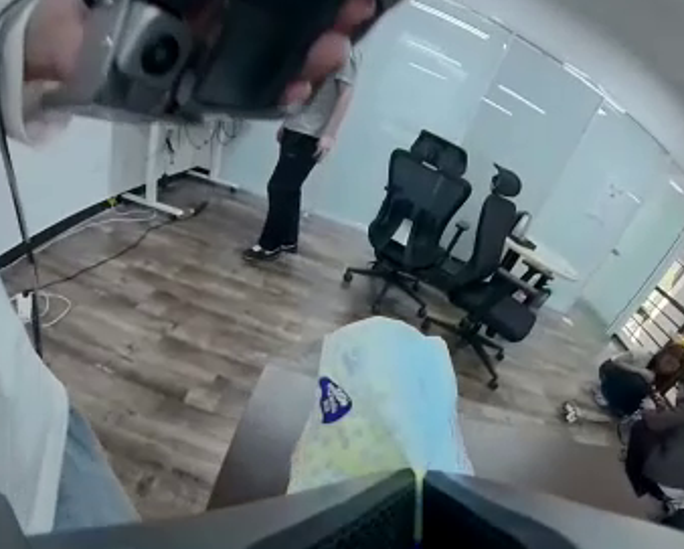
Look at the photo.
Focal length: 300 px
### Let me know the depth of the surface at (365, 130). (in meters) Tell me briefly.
2.86 m.

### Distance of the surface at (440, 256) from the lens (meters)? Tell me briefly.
Its depth is about 2.07 m.

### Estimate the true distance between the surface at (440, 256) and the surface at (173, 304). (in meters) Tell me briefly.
The distance is about 1.67 m.

